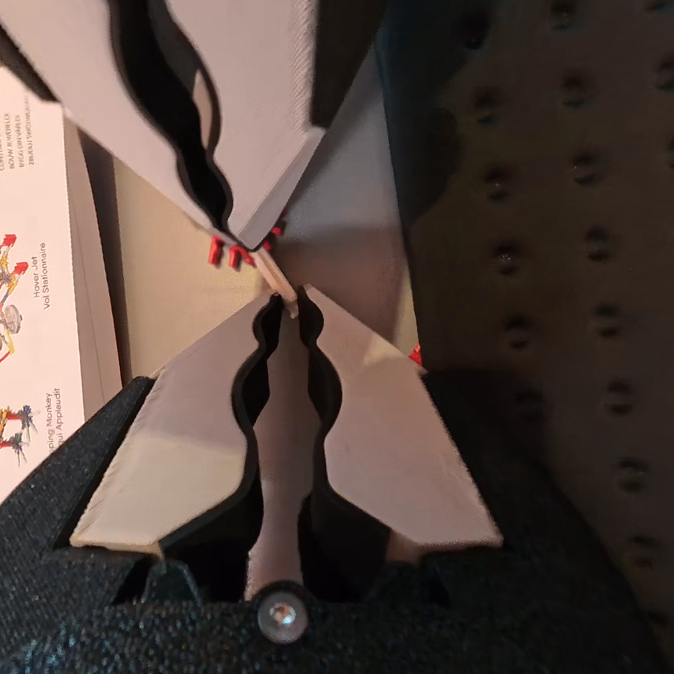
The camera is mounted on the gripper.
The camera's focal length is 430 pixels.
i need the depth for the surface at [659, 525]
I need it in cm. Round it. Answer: 13 centimeters.
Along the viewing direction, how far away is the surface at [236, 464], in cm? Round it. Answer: 7 centimeters.
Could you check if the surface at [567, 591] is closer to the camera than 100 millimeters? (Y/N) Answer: Y.
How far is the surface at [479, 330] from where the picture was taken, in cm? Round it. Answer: 13 centimeters.
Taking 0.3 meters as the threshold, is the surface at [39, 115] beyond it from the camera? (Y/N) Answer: N.
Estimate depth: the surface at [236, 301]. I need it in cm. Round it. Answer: 15 centimeters.
